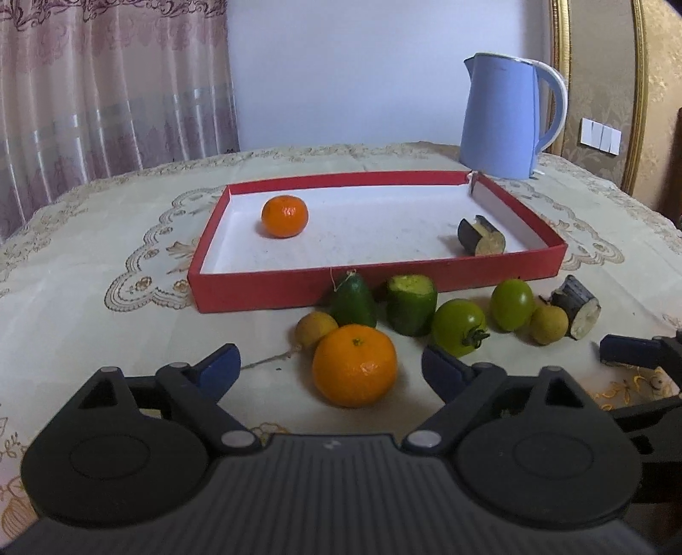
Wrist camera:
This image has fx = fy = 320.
What's the z-distance of the red tray near (299,284) from the camera?
1. 42.6 centimeters
2. 20.8 centimeters

2

The avocado near (353,299): more than 9.9 centimeters from the lens or not?
1. No
2. Yes

2

From the small yellow fruit near (316,329), how far is the blue electric kettle near (507,124)?
1. 27.5 centimeters
2. 51.3 centimeters

2

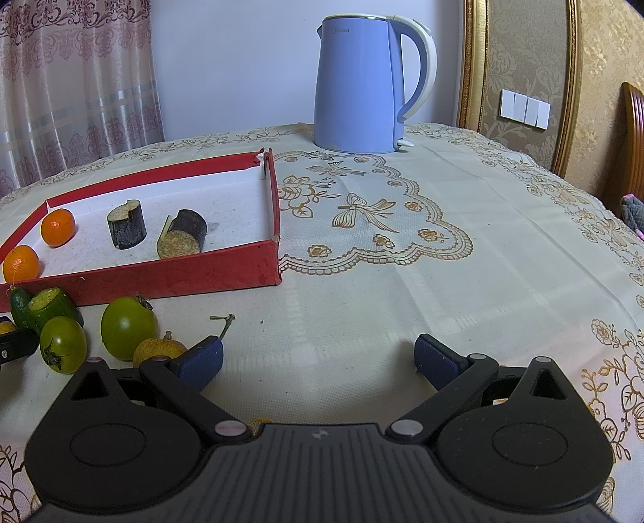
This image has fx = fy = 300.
What's the z-distance of the spot at pixel (148,154) from the camera?
1. 180.6 centimeters
2. 94.5 centimeters
3. 49.4 centimeters

3

The spot at pixel (430,106): more than 140 centimeters from the lens or not?
1. Yes
2. No

2

From the spot at pixel (171,324), how far is the desk near (403,282)?
1. 15.5 centimeters
2. 7.1 centimeters
3. 1.5 centimeters
4. 3.3 centimeters

1

